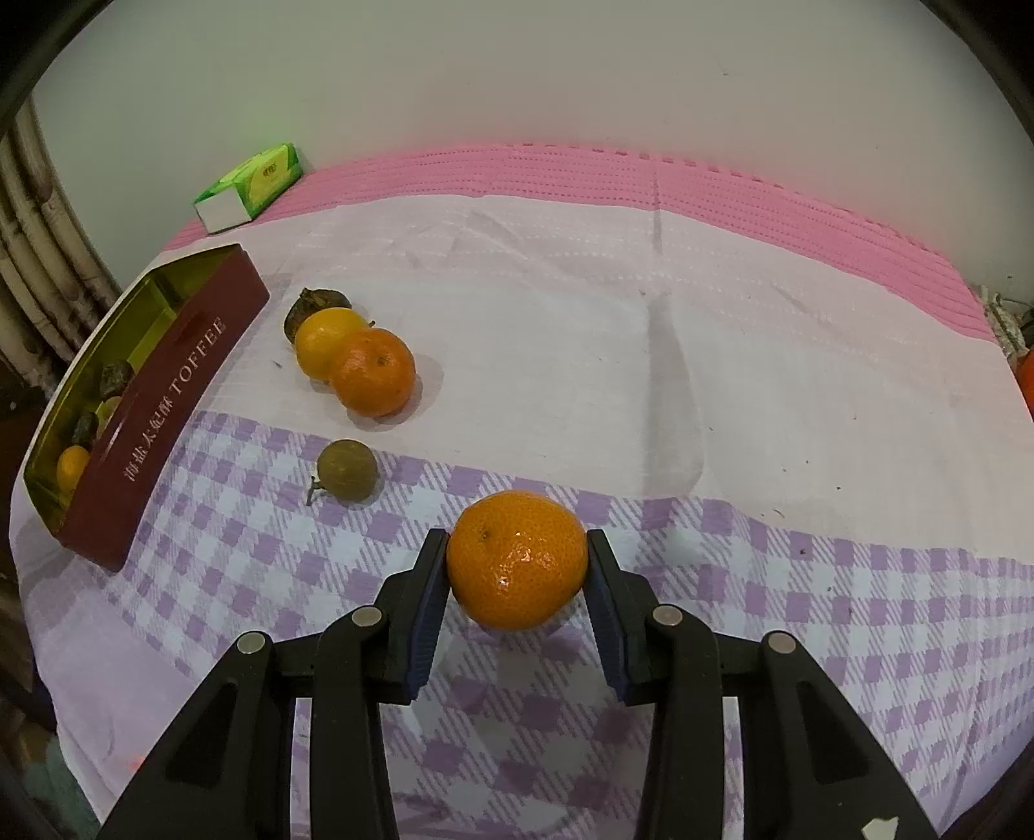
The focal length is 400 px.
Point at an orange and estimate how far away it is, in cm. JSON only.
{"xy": [517, 559], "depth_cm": 9.4}
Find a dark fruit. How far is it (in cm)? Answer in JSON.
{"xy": [311, 303], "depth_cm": 19.1}
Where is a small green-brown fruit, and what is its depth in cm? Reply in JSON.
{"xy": [346, 469], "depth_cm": 13.9}
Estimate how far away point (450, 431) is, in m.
0.167
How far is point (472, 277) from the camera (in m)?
0.223
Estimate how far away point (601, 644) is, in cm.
8.3
